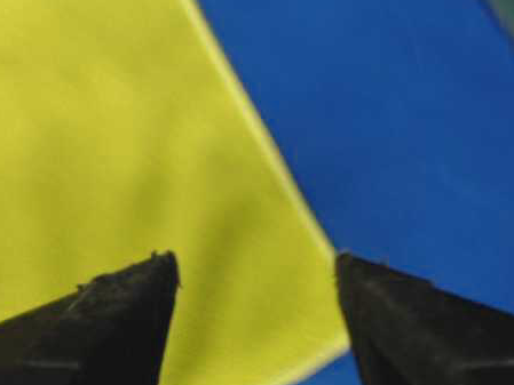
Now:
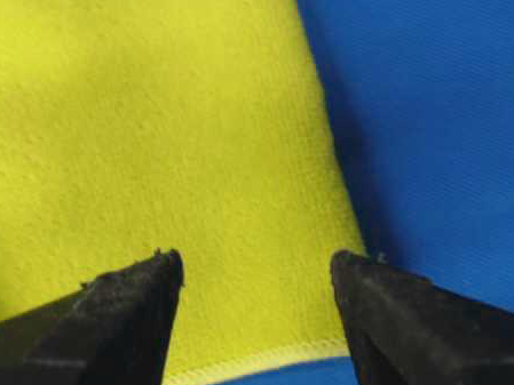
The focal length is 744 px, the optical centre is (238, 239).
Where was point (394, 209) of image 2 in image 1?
out of view
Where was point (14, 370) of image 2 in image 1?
on the gripper
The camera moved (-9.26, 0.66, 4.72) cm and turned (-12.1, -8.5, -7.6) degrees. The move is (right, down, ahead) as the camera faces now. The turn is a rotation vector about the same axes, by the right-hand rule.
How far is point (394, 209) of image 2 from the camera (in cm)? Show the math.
Same point in image 1: out of view, so can't triangulate
Depth ≈ 24.7 cm
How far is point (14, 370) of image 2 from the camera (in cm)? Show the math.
Same point in image 1: it moves with the camera, so can't triangulate
Depth ≈ 8.2 cm
